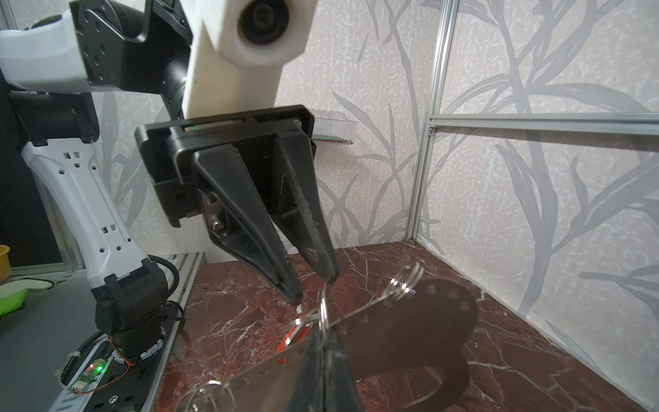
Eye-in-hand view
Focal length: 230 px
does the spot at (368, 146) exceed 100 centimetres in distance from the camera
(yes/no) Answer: no
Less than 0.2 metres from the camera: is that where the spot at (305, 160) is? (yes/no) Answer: yes
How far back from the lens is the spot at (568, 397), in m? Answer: 0.362 metres
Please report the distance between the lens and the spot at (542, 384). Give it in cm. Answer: 37.9 centimetres
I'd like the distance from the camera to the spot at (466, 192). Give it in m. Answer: 0.666 metres
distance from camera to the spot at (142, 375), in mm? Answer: 359 millimetres
